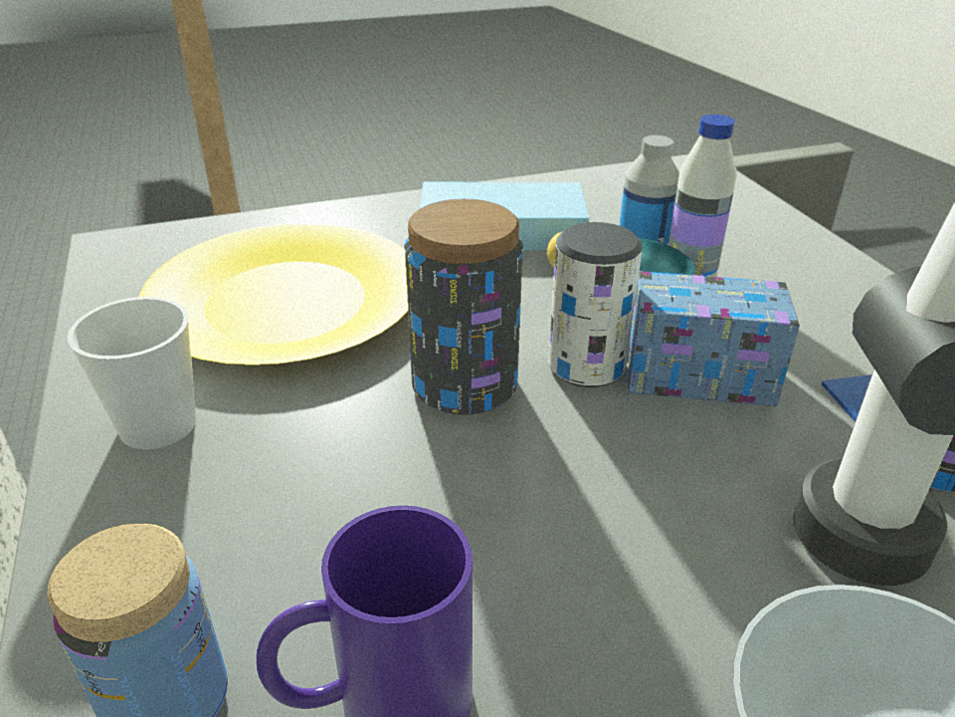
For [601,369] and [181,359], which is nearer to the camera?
[181,359]

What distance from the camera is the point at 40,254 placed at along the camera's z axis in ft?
7.61

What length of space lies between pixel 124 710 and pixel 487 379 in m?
0.33

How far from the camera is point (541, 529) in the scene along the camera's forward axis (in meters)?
0.54

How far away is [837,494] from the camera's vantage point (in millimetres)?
510

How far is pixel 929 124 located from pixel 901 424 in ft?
9.83

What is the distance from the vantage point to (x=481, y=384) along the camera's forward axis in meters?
0.61

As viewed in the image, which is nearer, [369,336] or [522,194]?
[369,336]

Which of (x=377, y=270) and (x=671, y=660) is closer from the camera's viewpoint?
(x=671, y=660)

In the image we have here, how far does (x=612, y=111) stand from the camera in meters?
3.38

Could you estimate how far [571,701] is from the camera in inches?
17.15

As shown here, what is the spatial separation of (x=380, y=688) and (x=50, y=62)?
14.545ft

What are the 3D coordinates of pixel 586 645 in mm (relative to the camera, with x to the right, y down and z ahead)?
(63, 166, 464)

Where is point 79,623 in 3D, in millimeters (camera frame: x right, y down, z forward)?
(-174, 116, 350)

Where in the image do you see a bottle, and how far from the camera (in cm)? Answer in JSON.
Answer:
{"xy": [705, 195], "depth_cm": 73.9}

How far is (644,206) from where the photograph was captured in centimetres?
81.3

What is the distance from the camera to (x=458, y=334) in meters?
0.58

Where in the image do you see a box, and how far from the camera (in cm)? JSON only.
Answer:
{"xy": [711, 338], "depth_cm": 61.7}

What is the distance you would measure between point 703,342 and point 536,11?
477.0cm
